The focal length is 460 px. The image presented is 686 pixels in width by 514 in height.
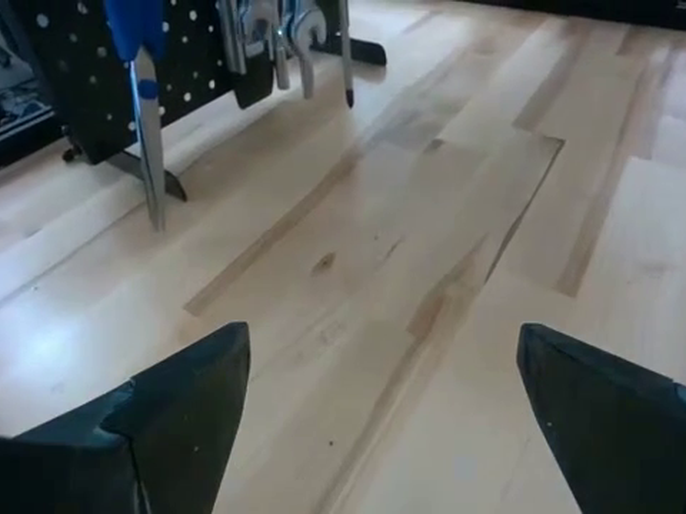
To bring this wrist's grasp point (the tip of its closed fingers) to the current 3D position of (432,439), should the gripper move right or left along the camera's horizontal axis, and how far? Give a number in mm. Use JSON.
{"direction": "right", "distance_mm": 26}

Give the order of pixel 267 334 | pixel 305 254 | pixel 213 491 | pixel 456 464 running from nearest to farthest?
pixel 213 491 < pixel 456 464 < pixel 267 334 < pixel 305 254

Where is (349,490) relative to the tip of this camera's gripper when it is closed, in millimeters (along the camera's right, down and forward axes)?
(-8, 70, 68)

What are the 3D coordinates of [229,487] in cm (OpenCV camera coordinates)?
(-4.5, 9.1, 18.0)

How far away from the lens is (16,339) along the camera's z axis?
237mm

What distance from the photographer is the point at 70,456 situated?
4.7cm

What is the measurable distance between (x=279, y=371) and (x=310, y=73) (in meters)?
0.252

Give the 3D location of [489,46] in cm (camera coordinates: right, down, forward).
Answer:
(15.4, -22.1, 48.5)

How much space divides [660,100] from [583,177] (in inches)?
5.77

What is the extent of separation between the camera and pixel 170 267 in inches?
10.61

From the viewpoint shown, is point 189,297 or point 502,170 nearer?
point 189,297

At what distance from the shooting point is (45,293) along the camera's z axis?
0.850 ft

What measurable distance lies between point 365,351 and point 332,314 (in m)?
0.028

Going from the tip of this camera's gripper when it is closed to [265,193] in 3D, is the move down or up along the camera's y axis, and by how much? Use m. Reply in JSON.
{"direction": "up", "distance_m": 0.063}

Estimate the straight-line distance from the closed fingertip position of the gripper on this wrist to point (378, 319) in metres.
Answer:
0.127

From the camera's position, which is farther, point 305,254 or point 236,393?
point 305,254

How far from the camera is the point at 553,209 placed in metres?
0.291

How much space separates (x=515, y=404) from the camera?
19.9 cm

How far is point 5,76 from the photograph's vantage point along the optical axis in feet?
8.697

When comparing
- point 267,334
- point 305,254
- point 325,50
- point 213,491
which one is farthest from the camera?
point 325,50

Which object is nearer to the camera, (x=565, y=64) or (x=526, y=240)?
(x=526, y=240)

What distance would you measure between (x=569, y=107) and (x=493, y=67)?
96 millimetres

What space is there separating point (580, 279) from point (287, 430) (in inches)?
6.78

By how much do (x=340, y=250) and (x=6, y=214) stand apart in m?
0.234

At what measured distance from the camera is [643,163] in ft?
1.056

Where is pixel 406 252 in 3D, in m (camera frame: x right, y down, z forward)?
(0.037, -0.003, 0.270)

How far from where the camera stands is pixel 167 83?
33.9cm
